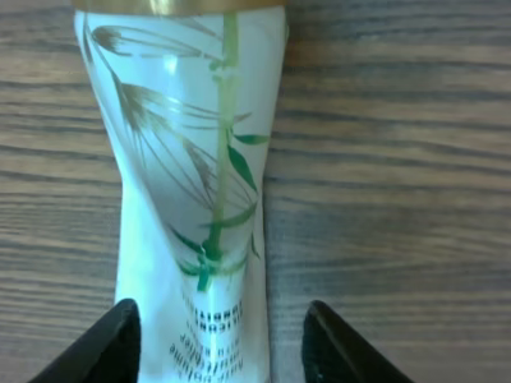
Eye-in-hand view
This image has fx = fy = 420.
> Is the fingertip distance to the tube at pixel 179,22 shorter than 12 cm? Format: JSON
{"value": true}
